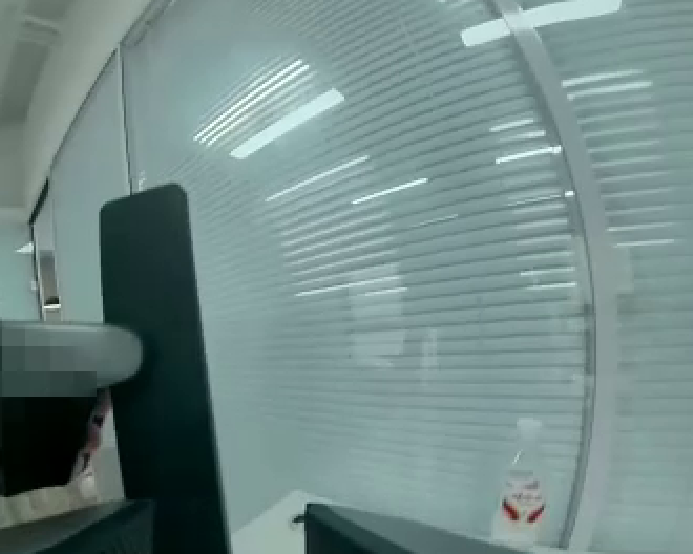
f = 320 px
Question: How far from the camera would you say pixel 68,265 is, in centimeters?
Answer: 131.9

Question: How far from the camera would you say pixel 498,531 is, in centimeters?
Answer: 33.0

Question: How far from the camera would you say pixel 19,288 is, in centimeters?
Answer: 181.6

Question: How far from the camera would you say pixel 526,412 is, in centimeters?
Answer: 46.3

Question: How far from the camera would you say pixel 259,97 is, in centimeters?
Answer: 71.0

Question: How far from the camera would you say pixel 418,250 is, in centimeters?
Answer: 55.5

